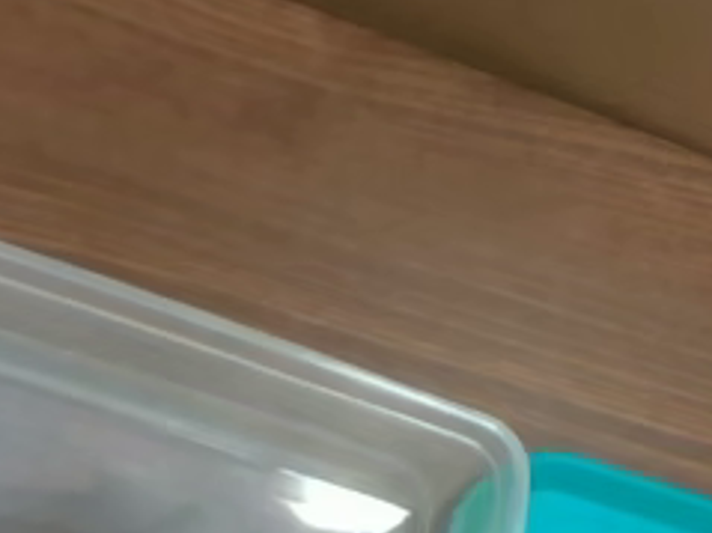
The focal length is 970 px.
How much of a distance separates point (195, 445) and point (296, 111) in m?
0.174

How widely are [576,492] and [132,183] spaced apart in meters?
0.242

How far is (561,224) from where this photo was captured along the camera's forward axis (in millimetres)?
482

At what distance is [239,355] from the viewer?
0.323m

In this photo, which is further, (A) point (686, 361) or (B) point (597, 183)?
(B) point (597, 183)

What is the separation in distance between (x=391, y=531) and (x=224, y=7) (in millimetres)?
272

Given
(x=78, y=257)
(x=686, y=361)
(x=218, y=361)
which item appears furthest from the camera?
(x=686, y=361)

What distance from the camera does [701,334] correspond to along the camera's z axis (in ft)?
1.543

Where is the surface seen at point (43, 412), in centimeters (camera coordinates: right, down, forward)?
(-12.3, 5.8, 39.4)

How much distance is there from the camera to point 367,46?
1.661ft

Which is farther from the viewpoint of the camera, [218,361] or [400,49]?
[400,49]

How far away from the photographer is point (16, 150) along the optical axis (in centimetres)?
44.8

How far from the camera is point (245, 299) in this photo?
1.431ft

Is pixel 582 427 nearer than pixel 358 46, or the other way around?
pixel 582 427

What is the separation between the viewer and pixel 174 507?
38.6cm

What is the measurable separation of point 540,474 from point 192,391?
154 mm

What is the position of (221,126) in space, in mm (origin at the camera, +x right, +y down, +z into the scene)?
(-62, -65, 471)

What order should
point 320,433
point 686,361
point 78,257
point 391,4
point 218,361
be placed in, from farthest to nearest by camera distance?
point 391,4 → point 686,361 → point 78,257 → point 320,433 → point 218,361

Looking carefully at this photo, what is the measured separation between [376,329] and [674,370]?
0.488 ft

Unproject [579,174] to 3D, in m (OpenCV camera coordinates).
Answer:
(0.116, -0.048, 0.498)

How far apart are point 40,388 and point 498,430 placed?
0.190m

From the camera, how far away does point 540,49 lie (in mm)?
489

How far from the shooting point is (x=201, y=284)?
435 mm
